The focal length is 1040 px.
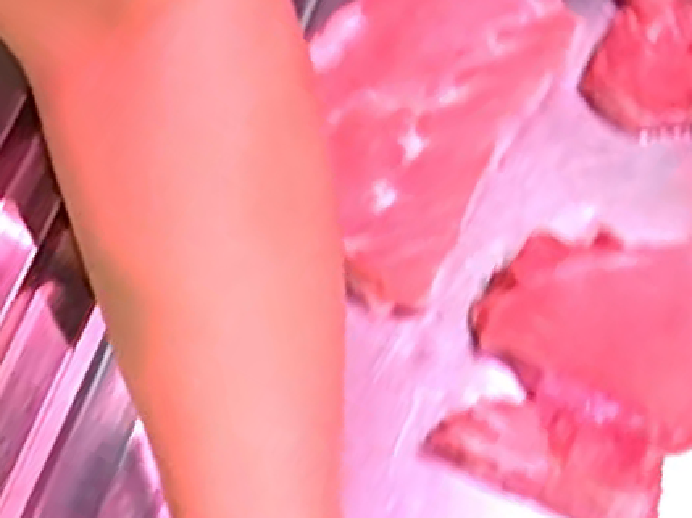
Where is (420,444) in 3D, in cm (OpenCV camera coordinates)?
(4.1, 10.2, 57.6)

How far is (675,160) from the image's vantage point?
63.2cm

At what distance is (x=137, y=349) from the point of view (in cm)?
31.5

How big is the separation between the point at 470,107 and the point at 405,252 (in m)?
0.09

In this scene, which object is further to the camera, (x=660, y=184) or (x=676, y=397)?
(x=660, y=184)

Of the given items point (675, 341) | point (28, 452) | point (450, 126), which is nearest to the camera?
point (28, 452)

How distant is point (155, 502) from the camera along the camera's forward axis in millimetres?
588

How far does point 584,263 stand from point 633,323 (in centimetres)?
4.1

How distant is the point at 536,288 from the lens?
1.872ft

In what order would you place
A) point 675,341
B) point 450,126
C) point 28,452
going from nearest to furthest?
point 28,452, point 675,341, point 450,126

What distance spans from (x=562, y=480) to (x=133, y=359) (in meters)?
0.29

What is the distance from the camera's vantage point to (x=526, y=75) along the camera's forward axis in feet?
1.99

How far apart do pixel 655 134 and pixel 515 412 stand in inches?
8.00

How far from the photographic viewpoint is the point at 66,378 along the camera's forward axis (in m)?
0.35

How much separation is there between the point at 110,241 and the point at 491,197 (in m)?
0.38

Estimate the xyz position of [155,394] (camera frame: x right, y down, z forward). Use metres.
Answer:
(-0.057, 0.041, 0.315)

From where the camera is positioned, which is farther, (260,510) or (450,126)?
(450,126)

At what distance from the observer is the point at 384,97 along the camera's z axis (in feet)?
1.99

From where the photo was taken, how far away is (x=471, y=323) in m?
0.59

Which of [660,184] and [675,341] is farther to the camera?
[660,184]

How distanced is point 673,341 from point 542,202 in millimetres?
132

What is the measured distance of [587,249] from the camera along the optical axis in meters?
0.57

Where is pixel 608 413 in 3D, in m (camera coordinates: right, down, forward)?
(0.140, 0.082, 0.555)
